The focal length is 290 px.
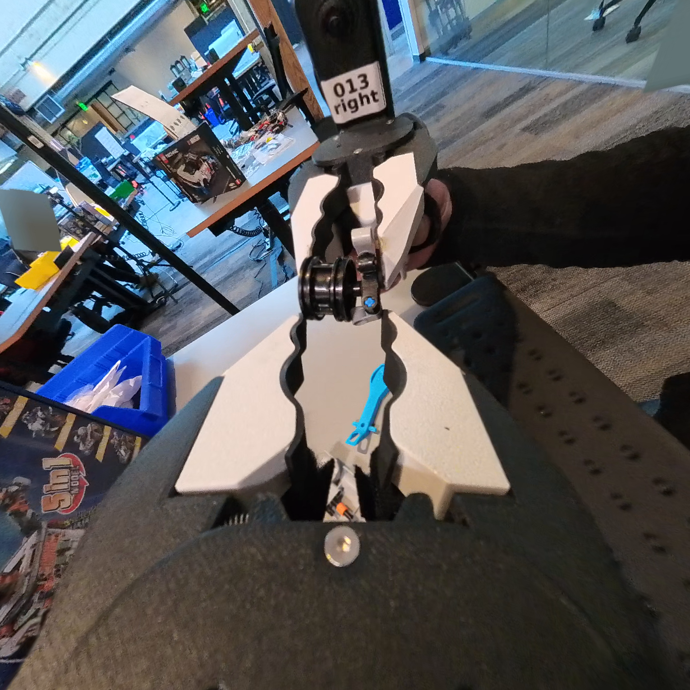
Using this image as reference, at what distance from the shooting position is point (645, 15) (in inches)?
68.47

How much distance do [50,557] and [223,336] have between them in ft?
1.113

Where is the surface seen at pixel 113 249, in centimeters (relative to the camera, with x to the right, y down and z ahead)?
(-212.0, -87.2, 264.6)

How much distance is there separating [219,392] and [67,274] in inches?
104.20

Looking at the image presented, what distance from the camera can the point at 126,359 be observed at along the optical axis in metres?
0.548

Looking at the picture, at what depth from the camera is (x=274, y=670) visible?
0.037 meters

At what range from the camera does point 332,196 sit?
17.7 cm

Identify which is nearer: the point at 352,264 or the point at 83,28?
the point at 352,264

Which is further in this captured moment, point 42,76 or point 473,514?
point 42,76

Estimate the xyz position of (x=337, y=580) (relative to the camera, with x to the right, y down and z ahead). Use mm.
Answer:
(-1, 37, 45)

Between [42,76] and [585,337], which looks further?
[42,76]

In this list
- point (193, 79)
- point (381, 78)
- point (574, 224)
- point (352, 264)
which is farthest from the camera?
point (193, 79)

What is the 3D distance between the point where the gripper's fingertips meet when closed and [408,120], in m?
0.149

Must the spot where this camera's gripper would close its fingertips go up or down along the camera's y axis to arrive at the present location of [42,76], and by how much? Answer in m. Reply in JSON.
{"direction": "up", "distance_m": 4.085}

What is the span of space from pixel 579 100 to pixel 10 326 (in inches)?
138.84

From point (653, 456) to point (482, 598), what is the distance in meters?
0.219

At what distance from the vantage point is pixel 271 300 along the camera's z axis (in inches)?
20.45

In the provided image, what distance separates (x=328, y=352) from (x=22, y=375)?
7.762ft

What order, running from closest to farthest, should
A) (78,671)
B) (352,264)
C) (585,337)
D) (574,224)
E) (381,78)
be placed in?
1. (78,671)
2. (352,264)
3. (381,78)
4. (574,224)
5. (585,337)

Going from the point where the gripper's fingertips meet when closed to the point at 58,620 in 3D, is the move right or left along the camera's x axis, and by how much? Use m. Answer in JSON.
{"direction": "left", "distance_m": 0.044}

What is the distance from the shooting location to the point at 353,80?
19.1 centimetres

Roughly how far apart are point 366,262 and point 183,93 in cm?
255.4

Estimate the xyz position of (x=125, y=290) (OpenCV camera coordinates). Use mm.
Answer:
(-2104, -519, 2777)

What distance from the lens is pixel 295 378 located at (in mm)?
105

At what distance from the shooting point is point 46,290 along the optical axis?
180.6 centimetres

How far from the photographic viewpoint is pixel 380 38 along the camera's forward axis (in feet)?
0.576

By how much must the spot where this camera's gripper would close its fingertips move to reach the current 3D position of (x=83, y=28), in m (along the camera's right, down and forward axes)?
(-3.860, -4.663, 4.129)
